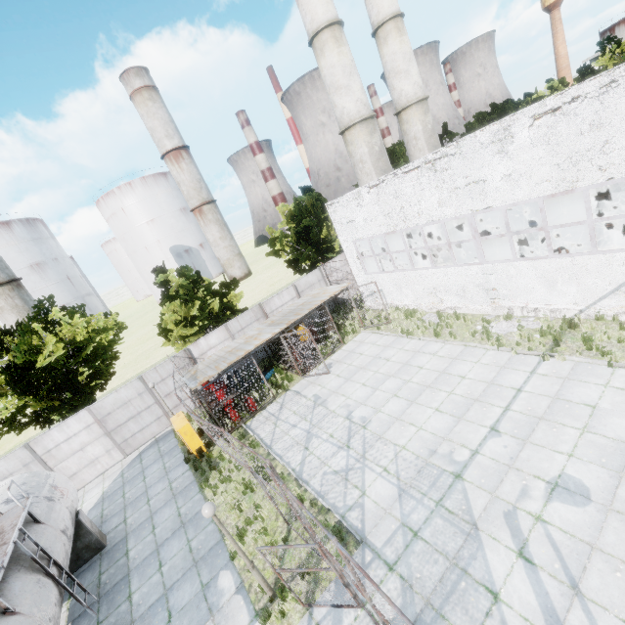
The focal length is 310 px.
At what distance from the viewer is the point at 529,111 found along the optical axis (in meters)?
30.9

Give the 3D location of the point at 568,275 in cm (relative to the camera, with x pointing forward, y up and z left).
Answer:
(1214, 144, -995)

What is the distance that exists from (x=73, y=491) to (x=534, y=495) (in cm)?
1600

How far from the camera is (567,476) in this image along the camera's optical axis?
771 centimetres

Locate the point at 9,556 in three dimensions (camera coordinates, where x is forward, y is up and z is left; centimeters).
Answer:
(761, -591, 736)

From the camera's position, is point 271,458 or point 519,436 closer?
point 519,436

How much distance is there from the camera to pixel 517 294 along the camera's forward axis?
46.1 ft

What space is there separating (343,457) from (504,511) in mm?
5127

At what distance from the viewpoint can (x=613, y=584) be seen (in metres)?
5.82

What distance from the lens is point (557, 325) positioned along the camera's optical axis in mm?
12848

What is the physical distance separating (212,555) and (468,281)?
15.4 metres

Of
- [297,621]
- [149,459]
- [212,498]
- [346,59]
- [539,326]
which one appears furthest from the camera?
[346,59]

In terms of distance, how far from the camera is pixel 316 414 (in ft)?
46.9

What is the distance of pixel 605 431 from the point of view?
8290 mm

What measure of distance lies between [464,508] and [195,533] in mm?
9020

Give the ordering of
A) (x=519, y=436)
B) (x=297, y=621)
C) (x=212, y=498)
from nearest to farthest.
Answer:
(x=297, y=621)
(x=519, y=436)
(x=212, y=498)

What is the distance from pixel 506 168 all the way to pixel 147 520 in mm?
19777

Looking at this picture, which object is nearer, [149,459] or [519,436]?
[519,436]

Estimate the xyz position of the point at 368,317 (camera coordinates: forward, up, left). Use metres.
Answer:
(21.18, -0.34, -3.77)

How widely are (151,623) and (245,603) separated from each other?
3.08 meters

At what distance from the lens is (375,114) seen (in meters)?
23.3

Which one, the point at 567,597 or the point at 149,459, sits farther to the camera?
the point at 149,459

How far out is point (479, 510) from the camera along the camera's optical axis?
25.9 ft
